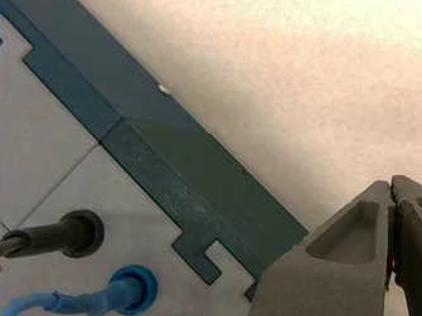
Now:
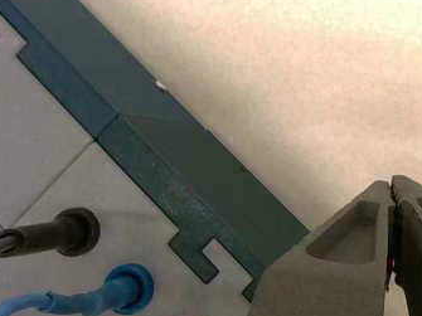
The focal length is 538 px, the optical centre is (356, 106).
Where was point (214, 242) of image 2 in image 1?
[217, 243]
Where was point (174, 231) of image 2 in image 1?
[177, 232]
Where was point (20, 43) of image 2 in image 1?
[26, 48]
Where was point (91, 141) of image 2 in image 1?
[96, 144]
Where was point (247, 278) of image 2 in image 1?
[249, 279]
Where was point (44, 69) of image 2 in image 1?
[50, 73]
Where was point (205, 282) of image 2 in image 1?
[208, 283]
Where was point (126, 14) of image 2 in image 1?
[129, 19]
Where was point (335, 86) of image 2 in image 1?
[336, 90]
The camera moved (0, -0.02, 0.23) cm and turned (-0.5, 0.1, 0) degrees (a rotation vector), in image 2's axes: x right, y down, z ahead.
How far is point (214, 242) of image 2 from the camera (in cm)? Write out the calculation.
Match in image 1: (217, 243)
Lens distortion: small
Without the rotation = (217, 243) rotated by (0.5, -0.1, 0) degrees = (216, 238)
Disparity in y = 238 - 242 = -4 px, too small to triangulate
Estimated depth: about 14.9 cm
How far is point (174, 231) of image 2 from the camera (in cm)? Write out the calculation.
Match in image 1: (177, 232)
Lens distortion: small
Without the rotation = (177, 232) rotated by (0.5, -0.1, 0) degrees = (176, 227)
Disparity in y = 227 - 231 = -4 px, too small to triangulate
Estimated depth: about 15.0 cm
